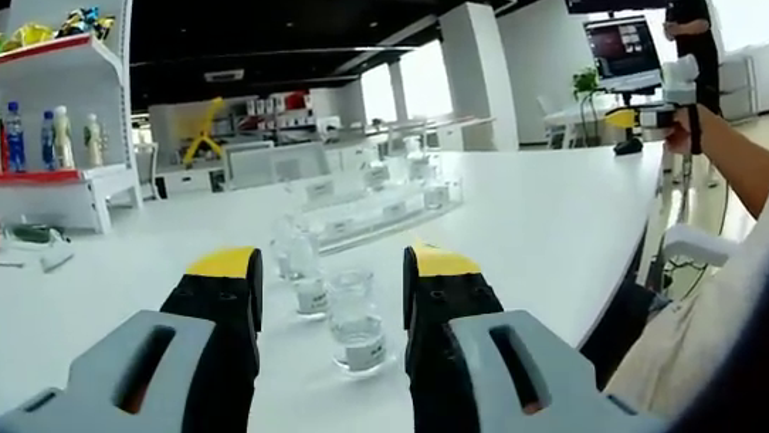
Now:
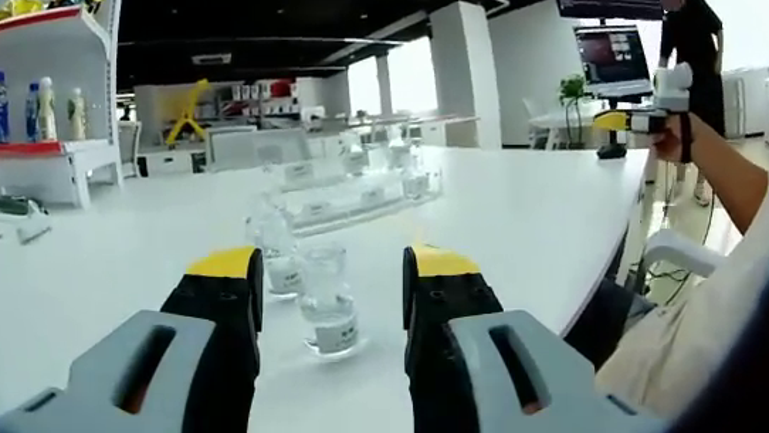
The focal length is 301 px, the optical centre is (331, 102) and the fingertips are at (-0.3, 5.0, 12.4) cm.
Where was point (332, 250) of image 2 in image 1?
[360, 274]
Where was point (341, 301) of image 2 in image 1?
[370, 322]
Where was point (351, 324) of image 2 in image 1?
[379, 343]
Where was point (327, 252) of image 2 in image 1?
[355, 277]
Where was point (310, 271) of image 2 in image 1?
[339, 297]
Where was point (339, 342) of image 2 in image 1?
[369, 361]
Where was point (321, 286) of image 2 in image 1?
[350, 309]
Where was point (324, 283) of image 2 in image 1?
[352, 306]
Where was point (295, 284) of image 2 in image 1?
[323, 305]
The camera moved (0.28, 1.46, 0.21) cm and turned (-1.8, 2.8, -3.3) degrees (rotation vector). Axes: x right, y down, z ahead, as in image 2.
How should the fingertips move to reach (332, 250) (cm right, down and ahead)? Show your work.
Same point in image 1: (360, 274)
Lens distortion: too large to triangulate
Depth ≈ 19.1 cm
Right of the camera ≈ 0.1 cm
Down from the camera ≈ 10.2 cm
Offset = (right, down, depth) - fingertips = (0.1, 10.2, 19.1) - (-0.3, 5.0, 12.4) = (0.4, 5.2, 6.7) cm
Between the fingers? no
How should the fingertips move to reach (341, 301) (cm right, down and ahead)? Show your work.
Same point in image 1: (370, 322)
Lens distortion: too large to triangulate
Depth ≈ 18.2 cm
Right of the camera ≈ 0.7 cm
Down from the camera ≈ 14.3 cm
Offset = (right, down, depth) - fingertips = (0.7, 14.3, 18.2) - (-0.3, 5.0, 12.4) = (1.0, 9.3, 5.8) cm
Between the fingers? no
